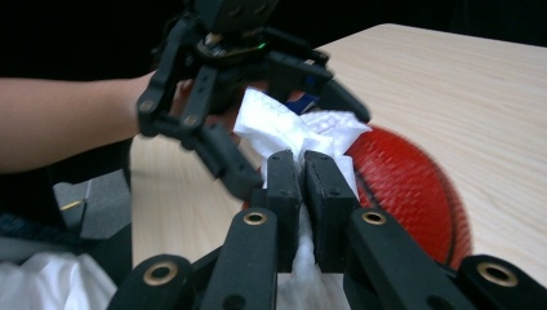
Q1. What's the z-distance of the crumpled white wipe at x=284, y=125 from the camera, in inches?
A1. Approximately 3.9 in.

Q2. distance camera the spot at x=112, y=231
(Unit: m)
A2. Somewhere near 1.164 m.

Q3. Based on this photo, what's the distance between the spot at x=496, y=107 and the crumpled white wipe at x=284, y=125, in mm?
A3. About 342 mm, straight-line.

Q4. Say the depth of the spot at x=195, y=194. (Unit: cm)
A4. Its depth is about 31.7 cm.

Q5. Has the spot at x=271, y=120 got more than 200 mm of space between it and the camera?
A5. no

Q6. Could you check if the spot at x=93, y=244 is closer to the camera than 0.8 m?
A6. yes

